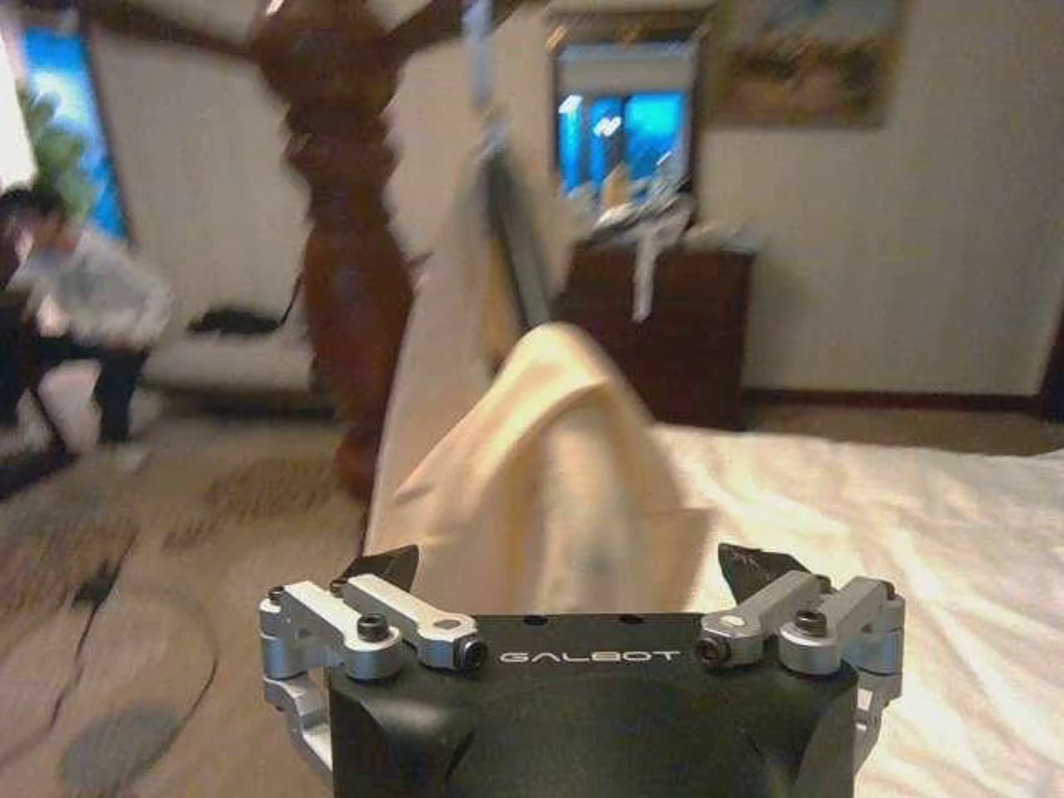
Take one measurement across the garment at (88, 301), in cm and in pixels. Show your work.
Actual size: about 44.1 cm
Edges: (63, 331), (130, 254)
Size in the image = sqrt((130 - 63)^2 + (331 - 254)^2) = 102 px
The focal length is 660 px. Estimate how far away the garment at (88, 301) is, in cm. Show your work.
Depth = focal length * actual size / size in the image = 660 * 44.1 / 102 = 285.4 cm
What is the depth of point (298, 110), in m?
0.387
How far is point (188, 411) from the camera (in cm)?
351.6
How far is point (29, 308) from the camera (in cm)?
271.1
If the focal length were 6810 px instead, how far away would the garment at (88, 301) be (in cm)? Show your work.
Depth = focal length * actual size / size in the image = 6810 * 44.1 / 102 = 2944.3 cm
